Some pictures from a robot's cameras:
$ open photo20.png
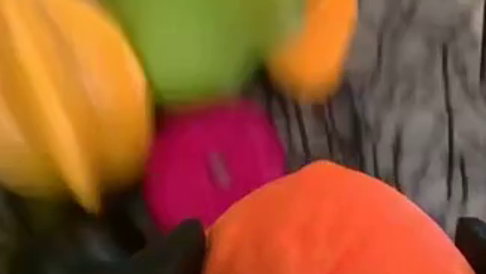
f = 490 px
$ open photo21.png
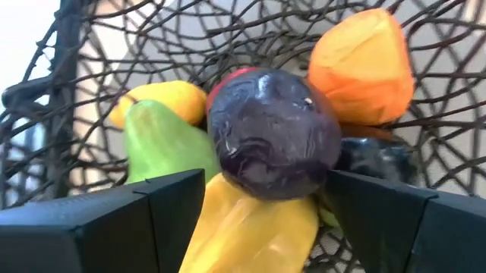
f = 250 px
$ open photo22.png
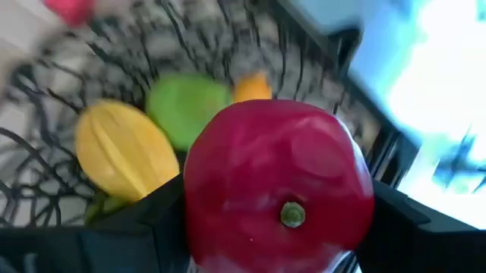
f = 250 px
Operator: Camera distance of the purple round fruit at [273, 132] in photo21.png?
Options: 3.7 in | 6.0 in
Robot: 3.7 in
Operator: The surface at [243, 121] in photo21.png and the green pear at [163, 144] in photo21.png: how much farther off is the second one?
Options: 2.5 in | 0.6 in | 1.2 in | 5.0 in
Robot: 2.5 in
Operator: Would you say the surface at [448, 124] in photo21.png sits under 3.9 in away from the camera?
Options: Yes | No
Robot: No
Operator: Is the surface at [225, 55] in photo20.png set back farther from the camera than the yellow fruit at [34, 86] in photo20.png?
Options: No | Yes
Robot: Yes
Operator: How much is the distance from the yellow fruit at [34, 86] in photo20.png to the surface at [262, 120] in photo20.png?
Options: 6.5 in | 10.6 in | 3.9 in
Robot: 3.9 in
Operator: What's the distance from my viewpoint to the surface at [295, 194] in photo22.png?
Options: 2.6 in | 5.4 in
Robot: 2.6 in
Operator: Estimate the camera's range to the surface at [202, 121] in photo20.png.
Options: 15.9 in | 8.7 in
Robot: 8.7 in
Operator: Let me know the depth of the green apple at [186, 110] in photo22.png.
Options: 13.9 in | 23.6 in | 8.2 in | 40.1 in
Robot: 8.2 in
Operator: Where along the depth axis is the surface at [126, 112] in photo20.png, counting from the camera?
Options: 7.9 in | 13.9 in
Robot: 7.9 in
